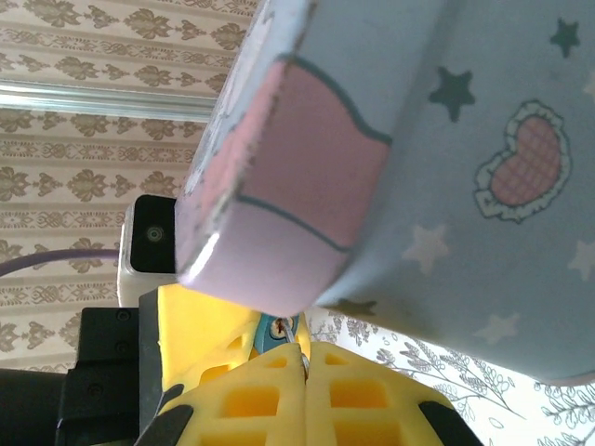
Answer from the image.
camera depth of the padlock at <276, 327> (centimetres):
10.9
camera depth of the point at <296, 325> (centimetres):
11.3
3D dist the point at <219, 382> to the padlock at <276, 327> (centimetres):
3.9
